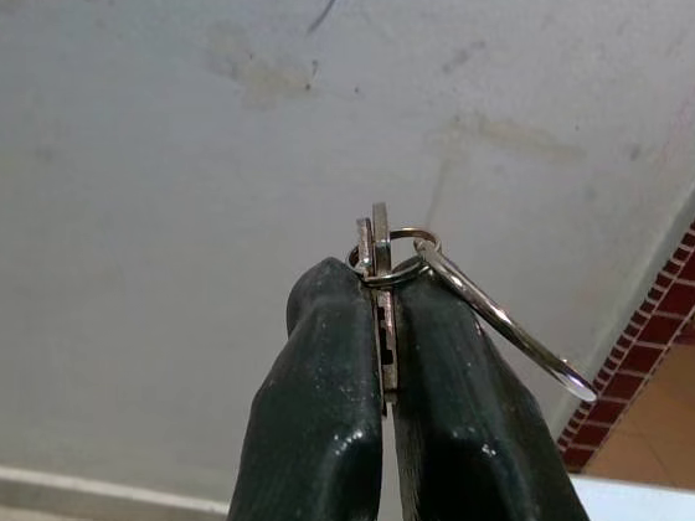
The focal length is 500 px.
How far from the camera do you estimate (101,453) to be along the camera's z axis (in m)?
0.860

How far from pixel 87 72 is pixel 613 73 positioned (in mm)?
583

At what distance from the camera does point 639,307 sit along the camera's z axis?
0.672 m

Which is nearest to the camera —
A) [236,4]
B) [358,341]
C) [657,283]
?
[358,341]

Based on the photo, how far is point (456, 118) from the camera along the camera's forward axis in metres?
0.583

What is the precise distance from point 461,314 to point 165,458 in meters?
0.914

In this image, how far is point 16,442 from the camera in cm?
85.1

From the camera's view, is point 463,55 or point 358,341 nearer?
point 358,341

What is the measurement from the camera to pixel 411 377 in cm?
7.2

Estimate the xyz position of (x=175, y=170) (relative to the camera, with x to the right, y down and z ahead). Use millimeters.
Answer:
(-212, -111, 614)

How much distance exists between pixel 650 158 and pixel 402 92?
302 millimetres

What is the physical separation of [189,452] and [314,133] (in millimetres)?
590

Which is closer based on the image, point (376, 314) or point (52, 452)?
point (376, 314)

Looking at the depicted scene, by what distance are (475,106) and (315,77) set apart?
184 millimetres

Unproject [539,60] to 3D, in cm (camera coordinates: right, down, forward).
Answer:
(20.8, -21.7, 55.1)

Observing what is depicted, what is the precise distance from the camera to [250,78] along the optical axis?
560mm

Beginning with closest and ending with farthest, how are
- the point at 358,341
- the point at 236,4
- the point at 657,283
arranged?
1. the point at 358,341
2. the point at 236,4
3. the point at 657,283

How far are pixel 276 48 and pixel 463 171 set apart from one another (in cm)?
25.9

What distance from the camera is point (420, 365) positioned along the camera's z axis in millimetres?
70

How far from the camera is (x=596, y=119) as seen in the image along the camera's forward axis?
580 mm

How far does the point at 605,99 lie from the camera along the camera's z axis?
1.869ft

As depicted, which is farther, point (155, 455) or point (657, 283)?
point (155, 455)

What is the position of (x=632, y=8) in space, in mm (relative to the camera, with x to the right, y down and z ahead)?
(293, -260, 526)
